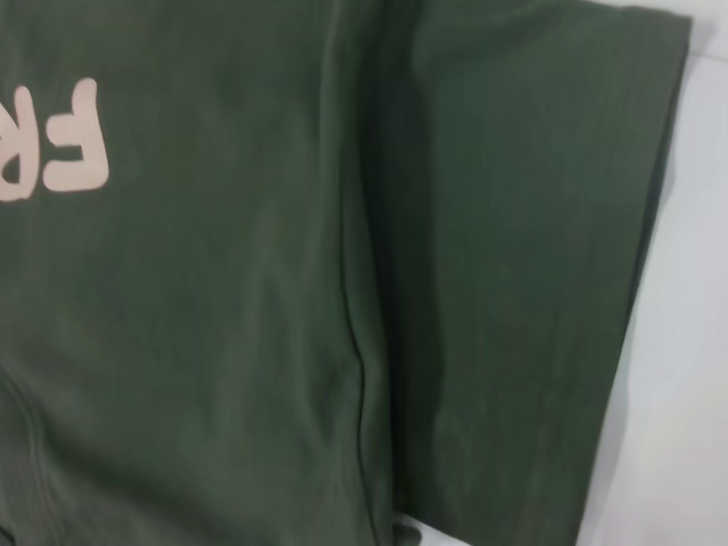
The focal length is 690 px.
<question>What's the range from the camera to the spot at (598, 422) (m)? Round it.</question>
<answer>About 0.22 m from the camera.</answer>
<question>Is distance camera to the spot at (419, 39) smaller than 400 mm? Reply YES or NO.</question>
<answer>YES</answer>
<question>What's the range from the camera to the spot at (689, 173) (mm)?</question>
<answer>220 mm from the camera.</answer>
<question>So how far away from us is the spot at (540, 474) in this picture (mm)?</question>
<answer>The spot at (540, 474) sits about 227 mm away.</answer>
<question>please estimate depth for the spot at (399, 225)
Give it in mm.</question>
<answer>Somewhere near 252 mm.</answer>
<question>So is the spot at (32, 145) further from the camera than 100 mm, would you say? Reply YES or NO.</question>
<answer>YES</answer>
